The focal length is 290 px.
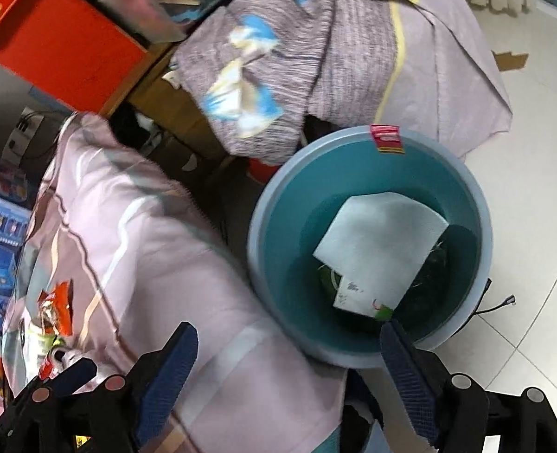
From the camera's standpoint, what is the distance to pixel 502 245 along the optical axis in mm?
515

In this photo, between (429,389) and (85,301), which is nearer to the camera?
(429,389)

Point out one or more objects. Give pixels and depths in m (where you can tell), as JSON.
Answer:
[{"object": "wrapper", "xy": [60, 307], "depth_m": 0.327}, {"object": "white paper sheet", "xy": [380, 240], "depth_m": 0.342}, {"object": "teal bin", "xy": [275, 212], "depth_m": 0.315}, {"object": "red box", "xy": [39, 36]}, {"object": "bundled grey-purple quilt", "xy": [317, 45], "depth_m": 0.274}, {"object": "black cable", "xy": [506, 302]}]

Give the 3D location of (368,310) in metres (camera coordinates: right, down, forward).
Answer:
(0.107, 0.098, 0.317)

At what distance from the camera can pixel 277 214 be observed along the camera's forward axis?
318 mm

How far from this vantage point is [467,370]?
1.534 feet

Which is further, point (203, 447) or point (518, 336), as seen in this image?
point (518, 336)

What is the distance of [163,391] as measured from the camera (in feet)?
0.249

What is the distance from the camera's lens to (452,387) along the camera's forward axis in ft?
0.205

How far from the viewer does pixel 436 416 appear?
0.057m

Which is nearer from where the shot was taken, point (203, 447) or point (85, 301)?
point (203, 447)

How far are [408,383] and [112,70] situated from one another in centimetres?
71.4

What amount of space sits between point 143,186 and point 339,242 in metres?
0.257

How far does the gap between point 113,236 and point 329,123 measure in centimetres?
29.5

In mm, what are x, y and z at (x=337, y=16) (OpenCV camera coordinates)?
(70, -267, 283)

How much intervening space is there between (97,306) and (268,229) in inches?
9.49

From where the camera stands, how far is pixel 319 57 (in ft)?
0.894

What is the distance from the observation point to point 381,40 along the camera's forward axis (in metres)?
0.275
